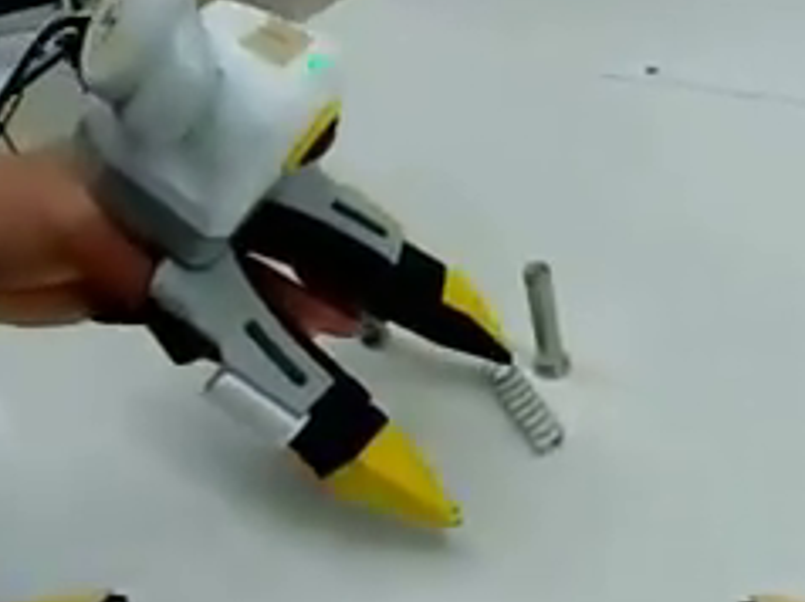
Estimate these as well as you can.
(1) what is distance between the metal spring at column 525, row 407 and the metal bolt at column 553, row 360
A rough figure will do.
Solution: 3 centimetres.
